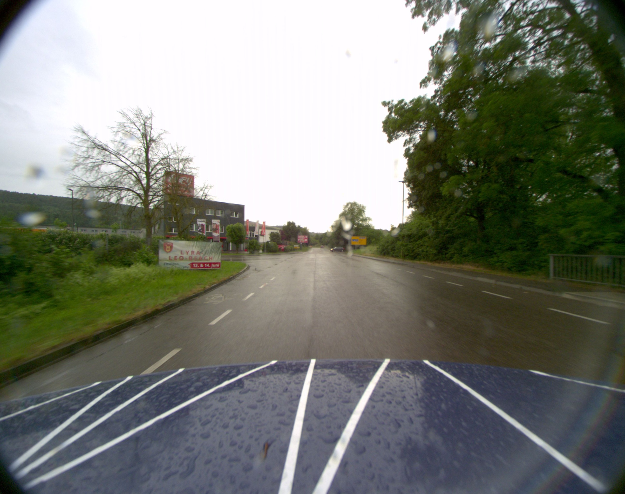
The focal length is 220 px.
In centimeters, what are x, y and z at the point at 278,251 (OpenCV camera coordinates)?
(-844, 45, 5198)

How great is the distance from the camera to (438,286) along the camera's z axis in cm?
870

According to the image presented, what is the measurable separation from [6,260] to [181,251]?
7.56m

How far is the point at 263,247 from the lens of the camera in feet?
168

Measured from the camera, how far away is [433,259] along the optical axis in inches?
697

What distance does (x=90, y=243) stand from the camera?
22.7 metres

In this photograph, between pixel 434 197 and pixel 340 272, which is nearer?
pixel 340 272

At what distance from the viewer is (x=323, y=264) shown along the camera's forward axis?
19297 mm

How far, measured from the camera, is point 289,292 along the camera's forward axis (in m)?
8.12

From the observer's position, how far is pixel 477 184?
12.8 m

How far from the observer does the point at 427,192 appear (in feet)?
49.8

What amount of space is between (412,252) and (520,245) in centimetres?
1016

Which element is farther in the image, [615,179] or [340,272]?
[340,272]

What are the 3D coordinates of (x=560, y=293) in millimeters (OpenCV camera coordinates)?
(7209, 1291, 6414)

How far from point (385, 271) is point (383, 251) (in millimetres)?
15384

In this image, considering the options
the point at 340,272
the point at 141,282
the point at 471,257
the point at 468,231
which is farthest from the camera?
the point at 468,231

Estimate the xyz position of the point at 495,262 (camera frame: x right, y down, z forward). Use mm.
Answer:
(9746, 689, 11740)

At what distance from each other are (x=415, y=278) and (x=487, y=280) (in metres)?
2.74

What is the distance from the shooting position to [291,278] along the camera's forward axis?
449 inches

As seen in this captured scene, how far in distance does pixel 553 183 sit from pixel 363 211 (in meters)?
63.7

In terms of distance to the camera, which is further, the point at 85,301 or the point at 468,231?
the point at 468,231

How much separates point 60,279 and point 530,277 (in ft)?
62.3

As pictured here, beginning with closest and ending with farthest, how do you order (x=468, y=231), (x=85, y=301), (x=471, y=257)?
(x=85, y=301)
(x=471, y=257)
(x=468, y=231)
